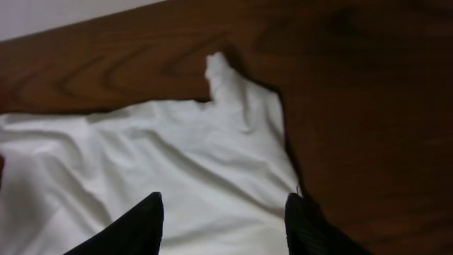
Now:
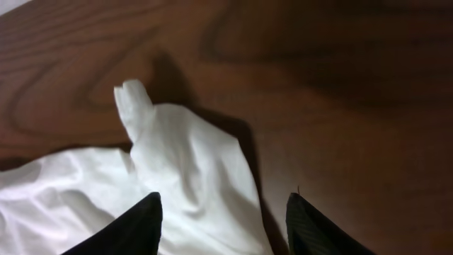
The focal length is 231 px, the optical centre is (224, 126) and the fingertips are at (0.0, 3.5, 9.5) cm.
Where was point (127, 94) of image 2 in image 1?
[216, 59]
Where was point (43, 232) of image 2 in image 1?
[118, 160]
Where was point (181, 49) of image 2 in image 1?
[243, 44]
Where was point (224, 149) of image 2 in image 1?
[269, 97]
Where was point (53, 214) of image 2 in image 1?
[131, 145]
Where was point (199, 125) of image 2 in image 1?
[252, 85]
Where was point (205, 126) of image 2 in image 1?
[256, 86]
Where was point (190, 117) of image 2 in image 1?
[246, 80]
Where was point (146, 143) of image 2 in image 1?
[227, 84]
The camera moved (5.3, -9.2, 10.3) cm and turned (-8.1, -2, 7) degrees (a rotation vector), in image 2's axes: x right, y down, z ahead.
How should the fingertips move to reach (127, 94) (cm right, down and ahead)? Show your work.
Same point in image 1: (216, 59)
Lens distortion: small
With the camera's turn undone = (216, 59) rotated by (8.1, 2, -7) degrees = (213, 23)
Parallax in x = 213 - 127 = 86 px
Pixels from centre = 213 - 224 = -11 px
Depth = (focal length * move right - pixels from centre * move ahead) / parallax = (231 * 5.3 - (-11) * 10.3) / 86 = (1224.3 - (-113.3)) / 86 = 1337.6 / 86 = 15.6 cm
Right of the camera = (x - centre x) * depth / focal length = (127 - 224) * 15.6 / 231 = -6.6 cm
Down from the camera = (y - centre y) * depth / focal length = (94 - 126) * 15.6 / 231 = -2.2 cm
From the fingertips = (right, down, depth) - fingertips = (-6.6, -2.2, 15.6) - (0.0, 3.5, 9.5) = (-6.6, -5.7, 6.1) cm
Between the fingers? no
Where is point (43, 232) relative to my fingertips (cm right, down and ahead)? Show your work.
Same point in image 1: (118, 160)
Lens distortion: small
With the camera's turn undone = (118, 160) rotated by (8.1, 2, -7) degrees = (132, 139)
Parallax in y = 139 - 232 = -93 px
Pixels from centre = 139 - 126 = 13 px
Depth = (focal length * move down - pixels from centre * move ahead) / parallax = (231 * (-9.2) - 13 * 10.3) / (-93) = (-2125.2 - 133.9) / (-93) = -2259.1 / (-93) = 24.3 cm
Right of the camera: about -19.3 cm
Down from the camera: about 11.3 cm
From the fingertips = (right, down, depth) - fingertips = (-19.3, 11.3, 24.3) - (0.0, 3.5, 9.5) = (-19.3, 7.8, 14.8) cm
Between the fingers? no
